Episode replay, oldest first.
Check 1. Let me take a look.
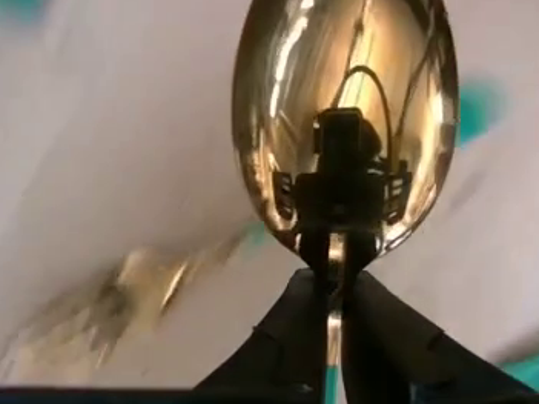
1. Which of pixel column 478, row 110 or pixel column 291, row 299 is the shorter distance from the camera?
pixel column 291, row 299
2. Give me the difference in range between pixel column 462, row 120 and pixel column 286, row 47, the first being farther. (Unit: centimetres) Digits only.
10.0
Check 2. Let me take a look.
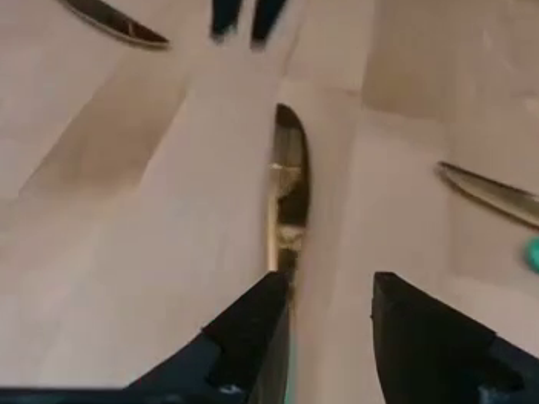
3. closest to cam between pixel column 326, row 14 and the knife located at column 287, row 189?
knife located at column 287, row 189
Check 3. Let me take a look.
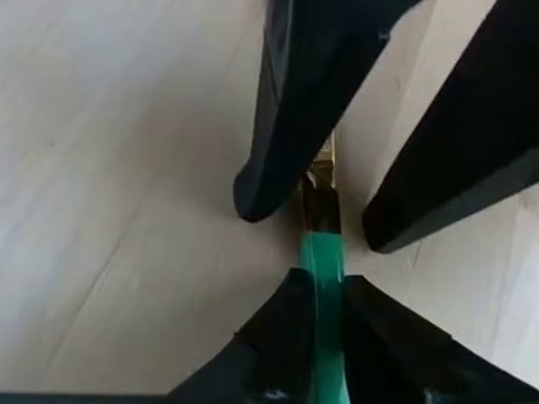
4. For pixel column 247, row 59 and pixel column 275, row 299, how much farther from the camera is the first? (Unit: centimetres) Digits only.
2.3
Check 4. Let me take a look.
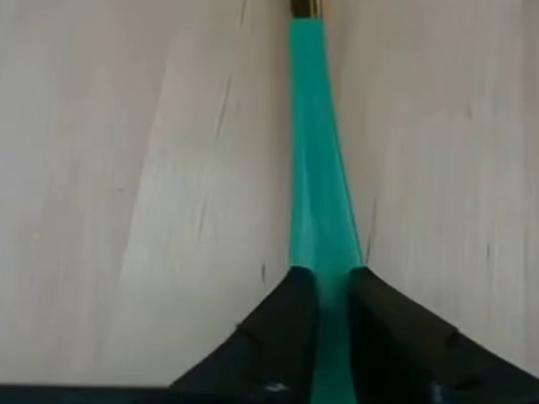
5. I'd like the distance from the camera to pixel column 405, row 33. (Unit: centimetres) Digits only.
10.0
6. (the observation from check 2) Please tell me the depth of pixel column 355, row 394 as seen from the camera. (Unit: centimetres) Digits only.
16.5
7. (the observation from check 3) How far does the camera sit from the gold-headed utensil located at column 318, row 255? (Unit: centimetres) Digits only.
9.9
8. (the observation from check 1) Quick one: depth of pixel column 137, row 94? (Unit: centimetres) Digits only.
17.0
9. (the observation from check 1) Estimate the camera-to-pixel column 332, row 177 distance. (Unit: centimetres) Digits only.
9.7
